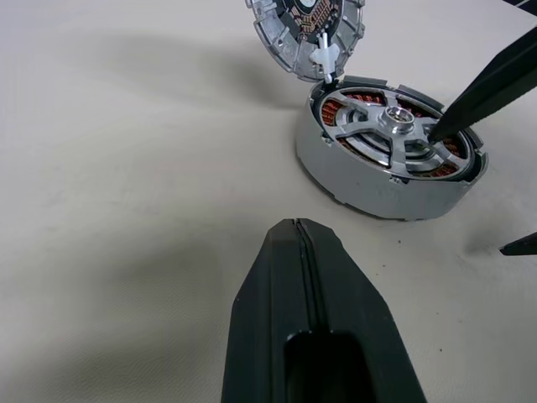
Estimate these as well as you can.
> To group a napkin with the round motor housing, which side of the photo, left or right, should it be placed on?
right
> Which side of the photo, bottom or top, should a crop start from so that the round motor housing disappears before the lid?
bottom
